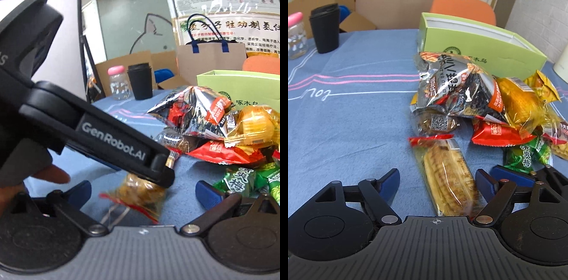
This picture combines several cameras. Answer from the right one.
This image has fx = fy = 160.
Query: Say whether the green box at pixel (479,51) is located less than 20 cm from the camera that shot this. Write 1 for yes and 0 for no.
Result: 0
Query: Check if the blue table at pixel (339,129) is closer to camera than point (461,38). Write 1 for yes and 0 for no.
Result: 1
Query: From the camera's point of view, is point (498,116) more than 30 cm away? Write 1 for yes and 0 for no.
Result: 0
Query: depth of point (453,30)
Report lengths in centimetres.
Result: 22.2 cm.
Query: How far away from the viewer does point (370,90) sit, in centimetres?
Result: 23.9 cm.
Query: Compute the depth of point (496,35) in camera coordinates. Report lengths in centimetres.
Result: 35.7 cm.
